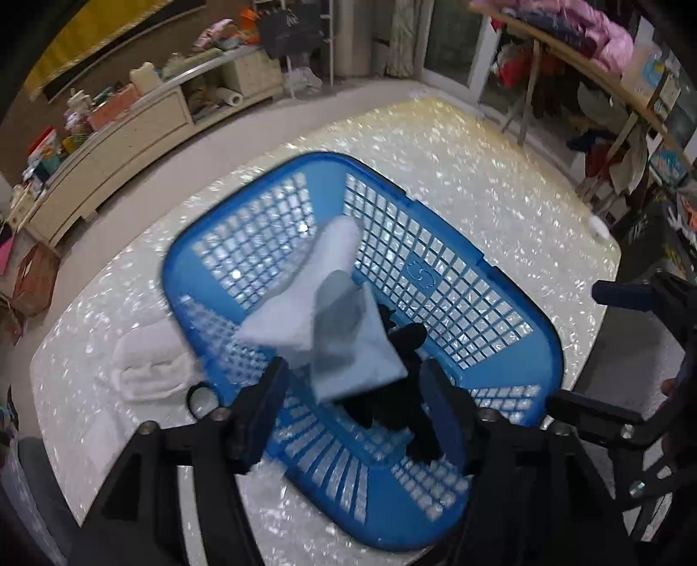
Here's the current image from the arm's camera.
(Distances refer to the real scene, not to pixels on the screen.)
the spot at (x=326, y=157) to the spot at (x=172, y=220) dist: 0.302 metres
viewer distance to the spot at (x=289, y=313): 0.183 metres
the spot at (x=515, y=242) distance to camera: 0.338 metres
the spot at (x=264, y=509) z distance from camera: 0.197 metres
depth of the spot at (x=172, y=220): 0.346 metres
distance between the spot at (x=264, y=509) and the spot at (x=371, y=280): 0.280 metres
